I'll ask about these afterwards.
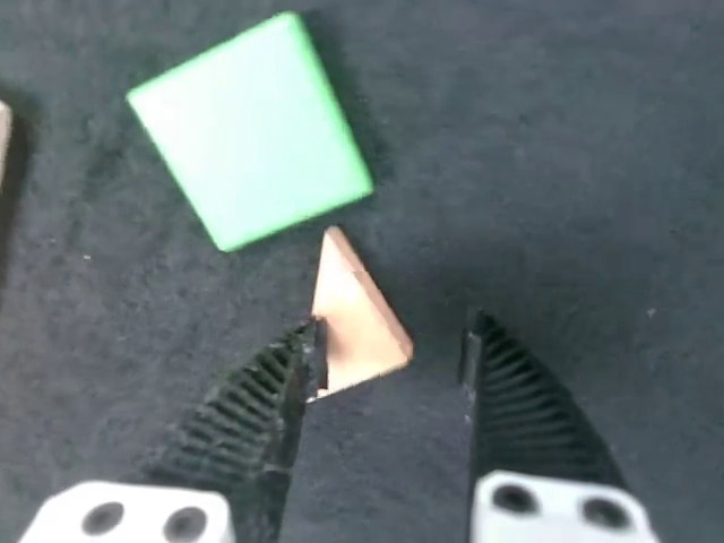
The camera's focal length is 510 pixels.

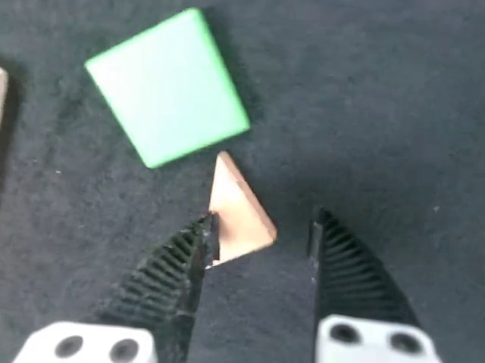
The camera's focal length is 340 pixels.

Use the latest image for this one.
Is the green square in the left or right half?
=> left
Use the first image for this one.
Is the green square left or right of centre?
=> left
